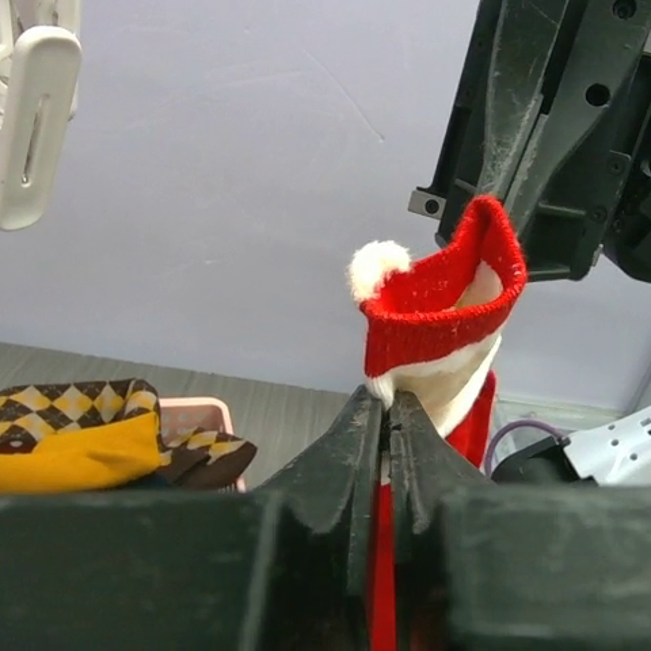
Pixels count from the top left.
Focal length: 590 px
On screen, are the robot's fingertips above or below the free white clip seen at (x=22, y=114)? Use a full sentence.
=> The robot's fingertips appear below the free white clip seen at (x=22, y=114) in the image.
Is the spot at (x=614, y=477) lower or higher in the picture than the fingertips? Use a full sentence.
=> The spot at (x=614, y=477) is lower in the picture.
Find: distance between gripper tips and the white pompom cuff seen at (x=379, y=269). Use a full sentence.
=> The straight-line distance between the gripper tips and the white pompom cuff seen at (x=379, y=269) is 0.035 metres.
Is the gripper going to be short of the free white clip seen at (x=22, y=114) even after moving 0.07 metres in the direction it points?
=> No
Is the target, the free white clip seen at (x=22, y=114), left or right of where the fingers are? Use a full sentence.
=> From the hand's current position, the free white clip seen at (x=22, y=114) is to the left.
